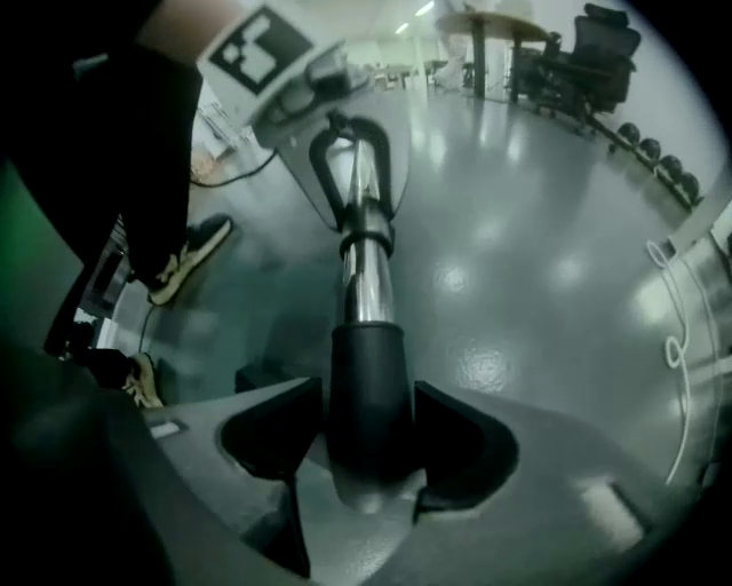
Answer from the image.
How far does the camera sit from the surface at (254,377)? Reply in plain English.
Approximately 162 mm.
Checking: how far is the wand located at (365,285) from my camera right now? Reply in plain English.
106 mm or so.
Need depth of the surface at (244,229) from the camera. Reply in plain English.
326 mm or so.
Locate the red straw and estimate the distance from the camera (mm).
I don't see any red straw in this image.
